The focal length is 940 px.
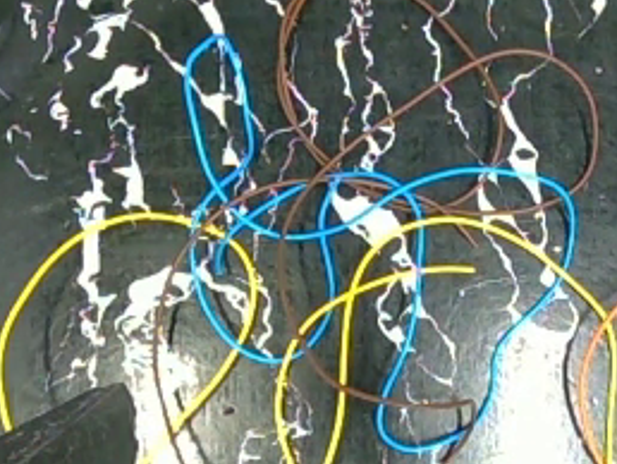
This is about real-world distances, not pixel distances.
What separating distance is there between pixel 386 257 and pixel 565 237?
0.068m

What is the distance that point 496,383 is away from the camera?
0.336 metres

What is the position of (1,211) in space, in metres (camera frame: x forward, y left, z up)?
(0.352, 0.109, 0.007)

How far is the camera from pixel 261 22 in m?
0.356

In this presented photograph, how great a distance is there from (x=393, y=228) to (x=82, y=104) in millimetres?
122

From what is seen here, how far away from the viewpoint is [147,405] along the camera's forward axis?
0.341 m

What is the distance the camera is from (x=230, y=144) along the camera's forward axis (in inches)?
13.83

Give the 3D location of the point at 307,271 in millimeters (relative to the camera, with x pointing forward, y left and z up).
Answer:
(344, 0, -15)

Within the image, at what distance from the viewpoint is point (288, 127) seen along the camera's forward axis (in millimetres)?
351

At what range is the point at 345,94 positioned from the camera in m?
0.352

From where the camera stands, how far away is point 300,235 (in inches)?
13.26

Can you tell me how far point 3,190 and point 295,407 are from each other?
5.16 inches

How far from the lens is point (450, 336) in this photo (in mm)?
339

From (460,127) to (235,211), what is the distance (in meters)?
0.089

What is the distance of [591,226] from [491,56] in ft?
0.243

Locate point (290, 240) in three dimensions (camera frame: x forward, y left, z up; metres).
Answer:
(0.346, 0.006, -0.003)

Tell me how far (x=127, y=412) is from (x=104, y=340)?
199 millimetres

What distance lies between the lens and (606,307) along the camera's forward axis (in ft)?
1.109
